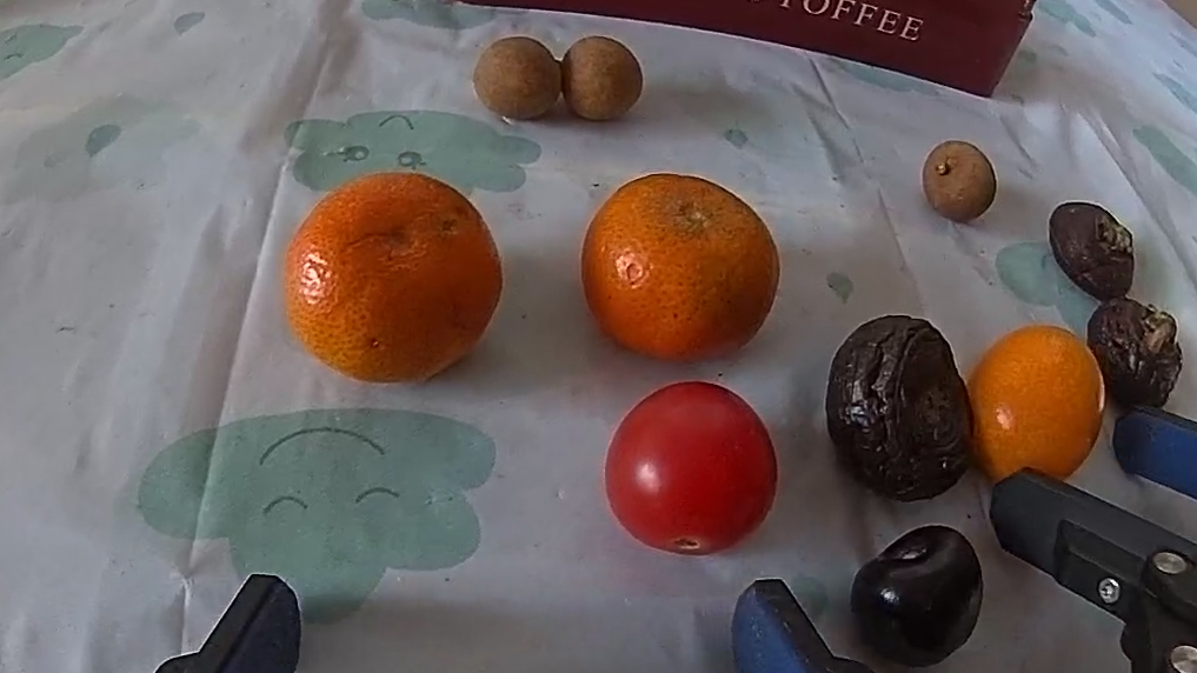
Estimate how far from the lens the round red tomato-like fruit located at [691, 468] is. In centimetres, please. approximately 11.6 cm
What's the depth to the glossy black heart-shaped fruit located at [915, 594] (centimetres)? approximately 11.0 cm
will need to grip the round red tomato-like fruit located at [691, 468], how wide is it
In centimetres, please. approximately 3.0 cm
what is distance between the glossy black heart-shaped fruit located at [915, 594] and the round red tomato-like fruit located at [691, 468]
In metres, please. approximately 0.048 m
